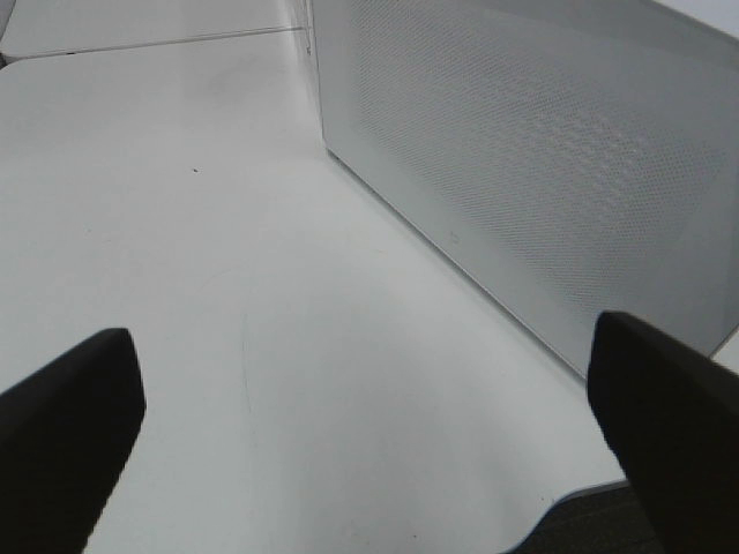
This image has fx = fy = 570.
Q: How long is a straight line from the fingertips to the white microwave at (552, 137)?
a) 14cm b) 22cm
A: b) 22cm
